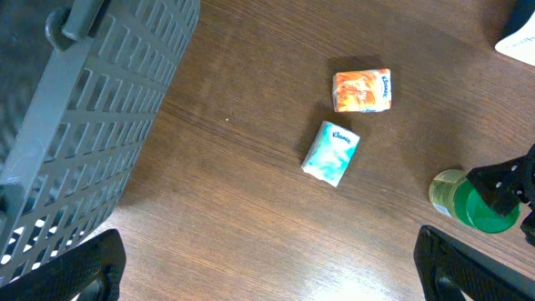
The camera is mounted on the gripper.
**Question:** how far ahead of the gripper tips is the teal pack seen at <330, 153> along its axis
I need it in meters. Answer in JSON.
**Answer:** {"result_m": 0.275}

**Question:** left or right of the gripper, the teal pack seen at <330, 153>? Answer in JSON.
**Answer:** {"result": "right"}

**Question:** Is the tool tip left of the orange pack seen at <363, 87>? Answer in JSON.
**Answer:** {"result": true}

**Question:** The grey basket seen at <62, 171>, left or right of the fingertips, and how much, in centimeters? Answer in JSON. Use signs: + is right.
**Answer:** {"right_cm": -15.1}

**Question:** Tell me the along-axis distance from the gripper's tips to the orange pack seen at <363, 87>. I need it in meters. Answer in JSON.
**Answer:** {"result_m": 0.316}

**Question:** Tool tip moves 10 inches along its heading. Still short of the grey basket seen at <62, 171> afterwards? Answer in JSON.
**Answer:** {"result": false}

